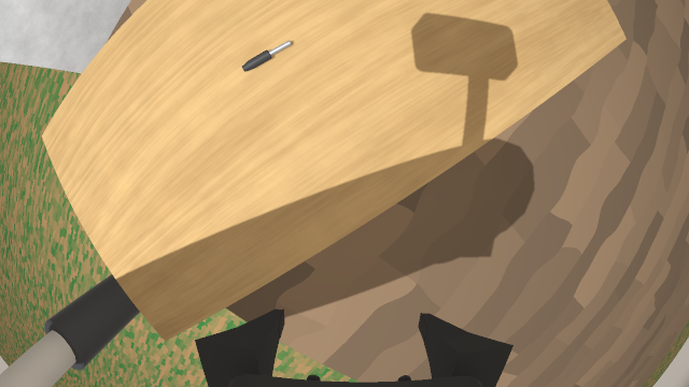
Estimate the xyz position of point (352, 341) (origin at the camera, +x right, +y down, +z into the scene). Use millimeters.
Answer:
(8, 138, 251)

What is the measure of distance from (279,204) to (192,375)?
5.107ft

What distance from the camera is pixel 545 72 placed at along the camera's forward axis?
0.664ft

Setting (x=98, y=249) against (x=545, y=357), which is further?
(x=545, y=357)

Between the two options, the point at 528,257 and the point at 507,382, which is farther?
the point at 507,382

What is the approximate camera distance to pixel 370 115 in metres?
0.211

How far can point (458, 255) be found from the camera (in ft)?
0.770

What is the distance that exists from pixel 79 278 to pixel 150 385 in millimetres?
759

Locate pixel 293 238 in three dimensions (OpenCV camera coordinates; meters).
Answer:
(-0.041, 0.035, 0.229)

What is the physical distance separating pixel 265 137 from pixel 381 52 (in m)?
0.109

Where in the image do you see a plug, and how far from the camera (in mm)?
(264, 57), 195 mm

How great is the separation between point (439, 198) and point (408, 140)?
5.3cm

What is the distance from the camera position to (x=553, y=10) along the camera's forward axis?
0.622 ft

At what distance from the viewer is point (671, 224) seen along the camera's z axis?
9.27 inches

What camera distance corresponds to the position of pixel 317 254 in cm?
23.3

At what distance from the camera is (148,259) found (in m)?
0.234

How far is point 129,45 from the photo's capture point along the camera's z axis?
195mm
